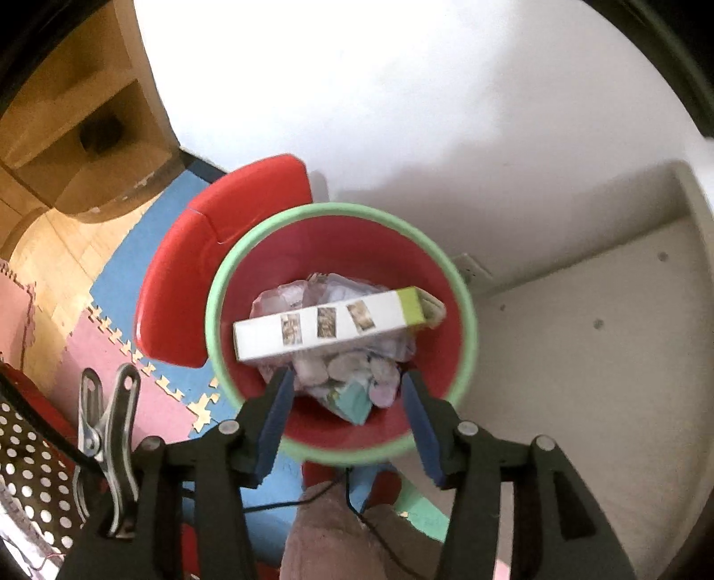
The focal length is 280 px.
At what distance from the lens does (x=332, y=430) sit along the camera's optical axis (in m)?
0.279

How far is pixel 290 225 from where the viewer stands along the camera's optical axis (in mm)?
261

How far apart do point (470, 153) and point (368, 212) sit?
0.500 feet

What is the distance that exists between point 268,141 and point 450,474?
0.535m

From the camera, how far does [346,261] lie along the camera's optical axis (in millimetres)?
333

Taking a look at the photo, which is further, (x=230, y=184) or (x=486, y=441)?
(x=230, y=184)

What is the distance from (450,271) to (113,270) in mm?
880

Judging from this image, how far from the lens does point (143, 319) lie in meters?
0.224

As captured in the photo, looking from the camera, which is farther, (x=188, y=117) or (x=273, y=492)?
(x=273, y=492)

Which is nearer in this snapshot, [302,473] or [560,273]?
[560,273]

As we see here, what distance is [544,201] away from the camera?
0.830 feet

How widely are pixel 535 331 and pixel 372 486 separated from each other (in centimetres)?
64.0

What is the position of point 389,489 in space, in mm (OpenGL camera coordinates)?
(120, -524, -639)

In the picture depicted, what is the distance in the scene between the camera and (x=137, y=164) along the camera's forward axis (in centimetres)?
56.0

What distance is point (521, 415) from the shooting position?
0.236m

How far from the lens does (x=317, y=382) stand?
12.60 inches

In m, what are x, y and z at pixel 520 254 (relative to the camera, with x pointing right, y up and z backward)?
(0.266, 0.075, -0.353)

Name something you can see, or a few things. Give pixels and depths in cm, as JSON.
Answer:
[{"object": "foam floor mat", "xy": [115, 276], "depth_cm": 59.8}, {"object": "long white carton", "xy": [330, 325], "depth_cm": 27.0}, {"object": "bin", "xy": [223, 285], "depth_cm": 24.7}]
